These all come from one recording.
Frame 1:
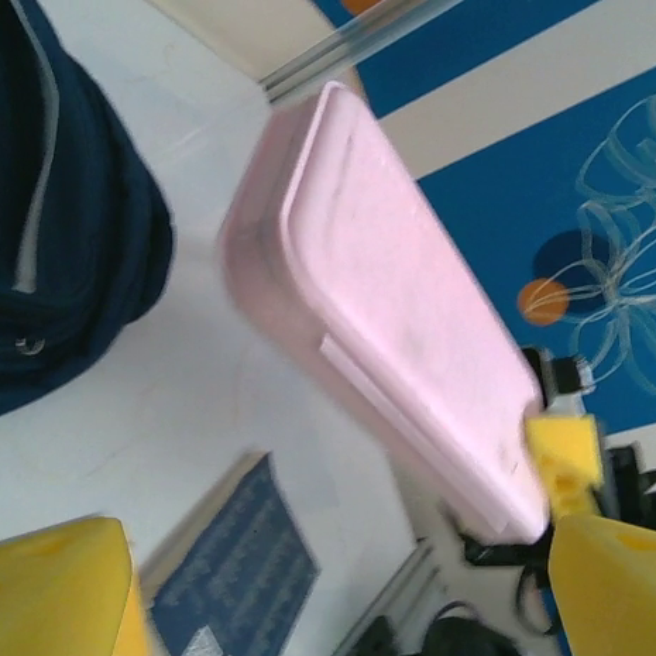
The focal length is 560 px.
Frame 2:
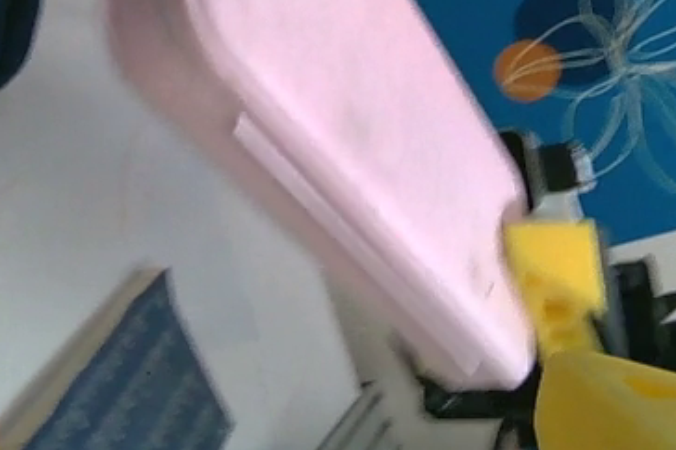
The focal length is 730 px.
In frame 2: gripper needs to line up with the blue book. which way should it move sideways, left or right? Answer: left
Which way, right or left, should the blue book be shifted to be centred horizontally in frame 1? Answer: right
